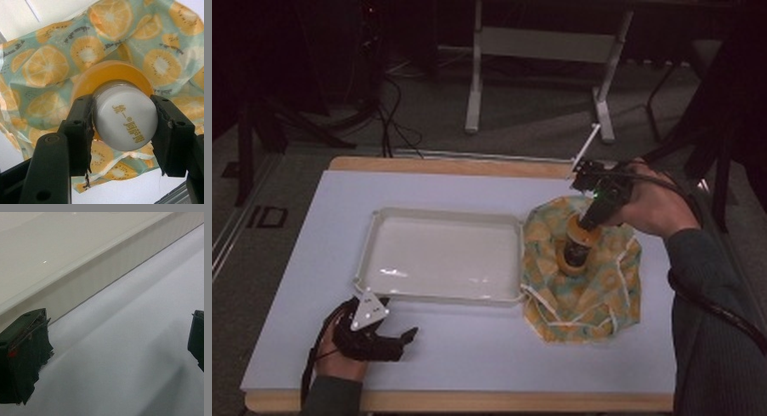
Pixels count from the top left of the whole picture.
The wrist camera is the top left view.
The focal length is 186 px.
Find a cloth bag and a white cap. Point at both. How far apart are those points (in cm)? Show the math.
Cloth bag: at (45, 64), depth: about 18.7 cm
White cap: at (126, 121), depth: about 9.2 cm
Difference across the image: about 8.4 cm
Depth difference = 18.7 - 9.2 = 9.5 cm
Distance = sqrt(difference across the image^2 + depth difference^2) = sqrt(8.4^2 + 9.5^2) = 12.7 cm
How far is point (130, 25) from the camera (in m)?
0.215
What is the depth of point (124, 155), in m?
0.230
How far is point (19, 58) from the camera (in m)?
0.197
